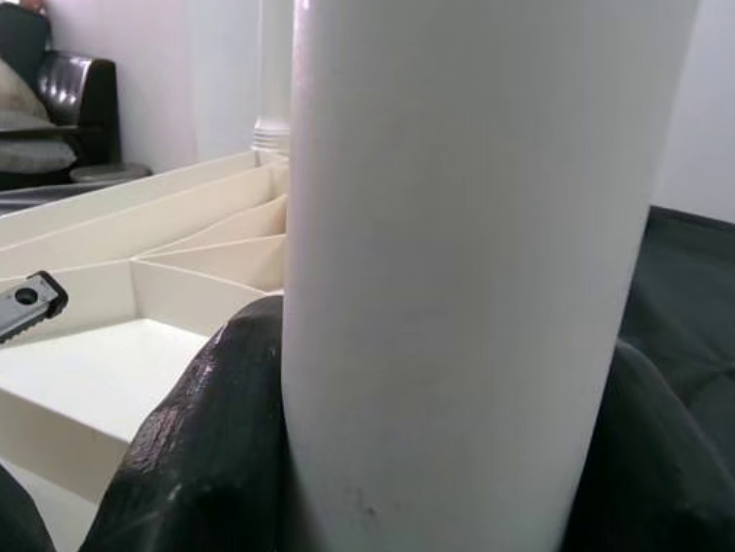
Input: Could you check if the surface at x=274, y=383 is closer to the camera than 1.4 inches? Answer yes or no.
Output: No.
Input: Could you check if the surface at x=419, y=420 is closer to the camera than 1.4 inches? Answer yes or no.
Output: No.
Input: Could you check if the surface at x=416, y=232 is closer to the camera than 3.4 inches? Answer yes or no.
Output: Yes.
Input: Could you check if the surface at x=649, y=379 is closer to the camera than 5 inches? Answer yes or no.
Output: Yes.
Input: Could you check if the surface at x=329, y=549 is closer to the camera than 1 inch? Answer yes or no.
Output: No.
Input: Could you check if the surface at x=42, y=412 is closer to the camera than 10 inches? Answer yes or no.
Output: Yes.
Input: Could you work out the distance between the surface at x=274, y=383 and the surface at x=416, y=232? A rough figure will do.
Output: About 1 inch apart.
